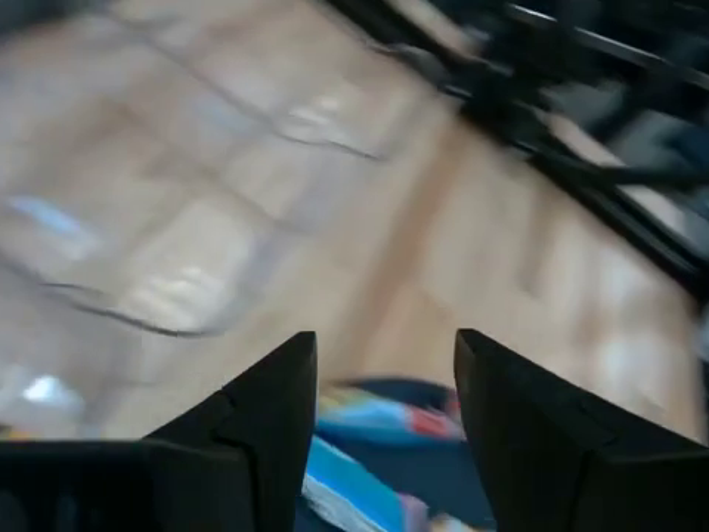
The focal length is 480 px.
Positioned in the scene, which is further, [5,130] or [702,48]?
[702,48]

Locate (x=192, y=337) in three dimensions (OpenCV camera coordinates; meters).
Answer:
(-0.104, 0.046, 0.303)

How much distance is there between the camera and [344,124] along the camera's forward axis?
482 mm

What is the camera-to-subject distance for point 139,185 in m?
0.338

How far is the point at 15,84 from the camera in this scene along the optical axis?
0.330 meters

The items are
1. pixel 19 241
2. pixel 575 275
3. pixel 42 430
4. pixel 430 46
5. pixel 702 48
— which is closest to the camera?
pixel 42 430

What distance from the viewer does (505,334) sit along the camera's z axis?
442 mm

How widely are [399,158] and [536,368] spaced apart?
0.434m

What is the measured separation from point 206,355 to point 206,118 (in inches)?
8.14

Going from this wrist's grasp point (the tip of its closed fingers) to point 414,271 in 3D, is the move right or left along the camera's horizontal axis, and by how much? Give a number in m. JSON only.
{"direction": "right", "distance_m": 0.045}

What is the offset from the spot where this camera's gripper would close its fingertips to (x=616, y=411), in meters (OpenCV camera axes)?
(0.029, 0.001, -0.041)

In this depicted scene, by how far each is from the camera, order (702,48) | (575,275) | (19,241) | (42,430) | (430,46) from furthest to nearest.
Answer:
(430,46) → (575,275) → (702,48) → (19,241) → (42,430)

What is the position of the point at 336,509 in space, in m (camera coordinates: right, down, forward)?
(-0.011, 0.147, 0.286)

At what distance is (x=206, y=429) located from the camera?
0.204ft

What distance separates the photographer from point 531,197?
0.581 meters

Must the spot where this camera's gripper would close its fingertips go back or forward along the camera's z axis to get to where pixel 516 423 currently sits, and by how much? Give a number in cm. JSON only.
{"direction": "back", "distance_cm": 3.4}

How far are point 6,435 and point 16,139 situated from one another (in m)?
0.193

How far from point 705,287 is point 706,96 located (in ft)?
1.151

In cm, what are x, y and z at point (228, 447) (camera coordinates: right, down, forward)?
(-1.5, 2.2, 5.8)

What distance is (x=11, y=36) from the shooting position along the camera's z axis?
34.9cm

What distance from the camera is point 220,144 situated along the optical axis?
0.393 meters

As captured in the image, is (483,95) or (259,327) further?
(483,95)

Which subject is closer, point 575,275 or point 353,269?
point 353,269

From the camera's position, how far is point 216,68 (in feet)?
1.430

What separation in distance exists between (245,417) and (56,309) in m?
0.260

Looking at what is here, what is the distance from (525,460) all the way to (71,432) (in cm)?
25.5

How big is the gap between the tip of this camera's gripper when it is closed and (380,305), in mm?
280
